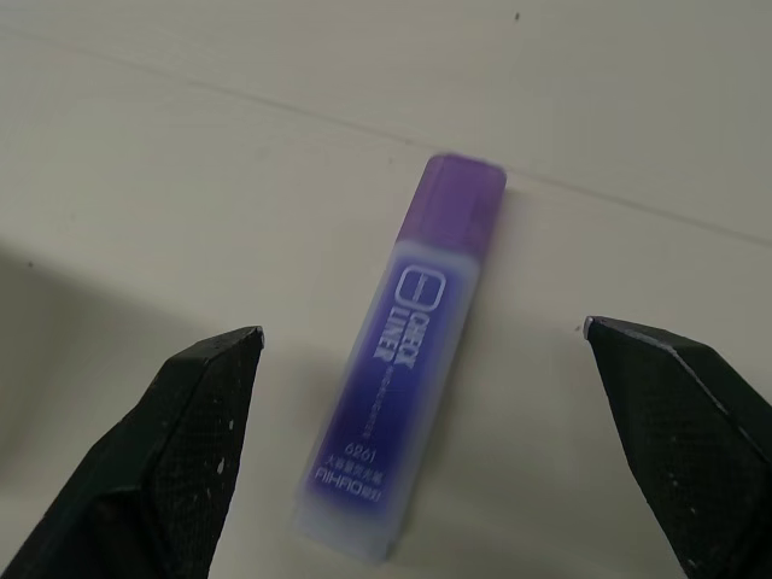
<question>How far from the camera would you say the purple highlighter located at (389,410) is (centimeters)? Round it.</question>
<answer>12 centimeters</answer>
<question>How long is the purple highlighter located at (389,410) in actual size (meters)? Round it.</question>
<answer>0.12 meters</answer>
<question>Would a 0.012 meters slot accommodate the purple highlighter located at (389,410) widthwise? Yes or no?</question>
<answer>no</answer>
